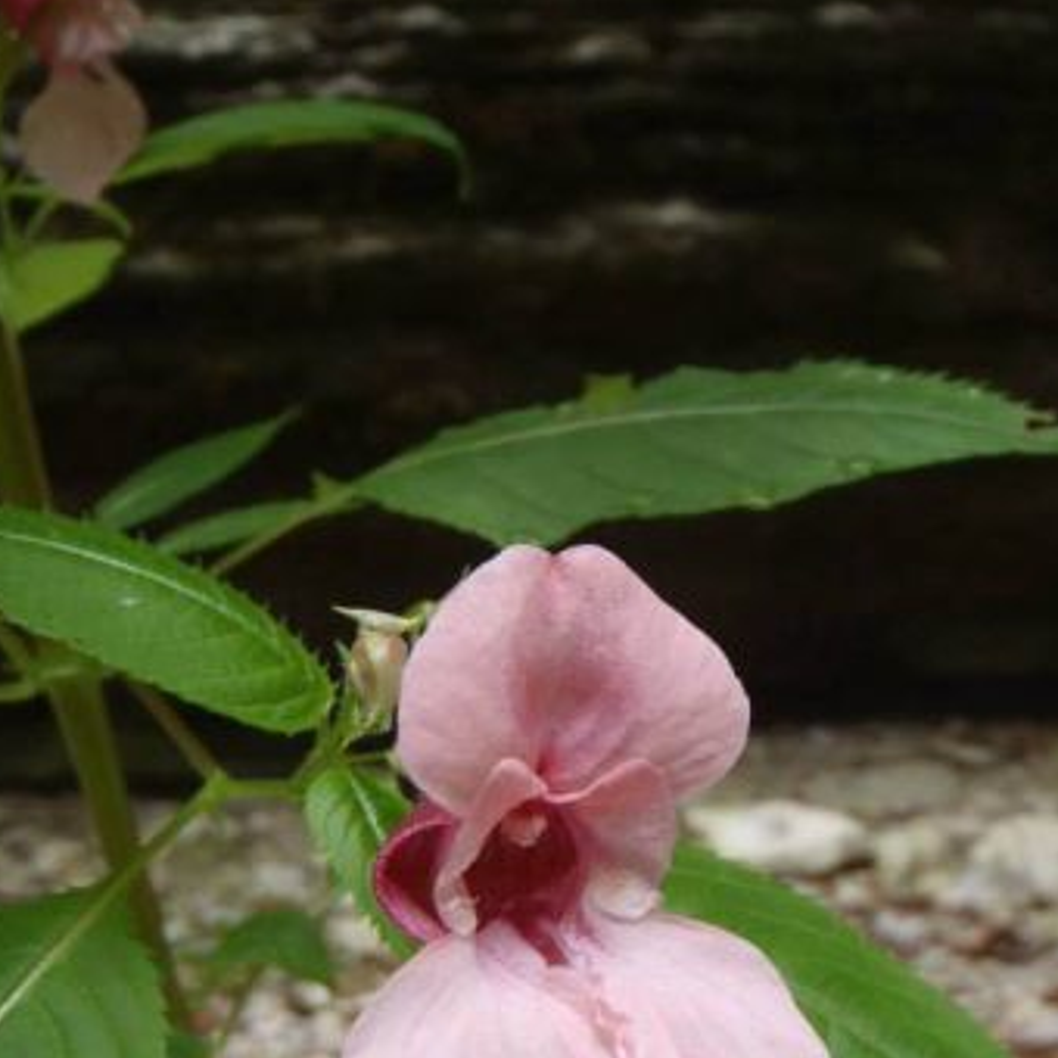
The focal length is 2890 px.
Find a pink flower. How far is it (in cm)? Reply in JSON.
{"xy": [574, 935], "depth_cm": 16.5}
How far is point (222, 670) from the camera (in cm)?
17.5
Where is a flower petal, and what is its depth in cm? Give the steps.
Location: (564, 679)
Endpoints: (406, 676), (742, 689)
Size in pixels = √((742 - 406)² + (689 - 676)²) = 336 px
Real size ≈ 1.9 cm
Depth = focal length · real size / size in pixels = 2890 · 1.9 / 336 = 16.3 cm
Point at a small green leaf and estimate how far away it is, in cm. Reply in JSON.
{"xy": [701, 446], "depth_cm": 22.3}
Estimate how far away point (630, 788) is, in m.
0.164
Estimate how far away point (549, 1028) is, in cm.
15.6
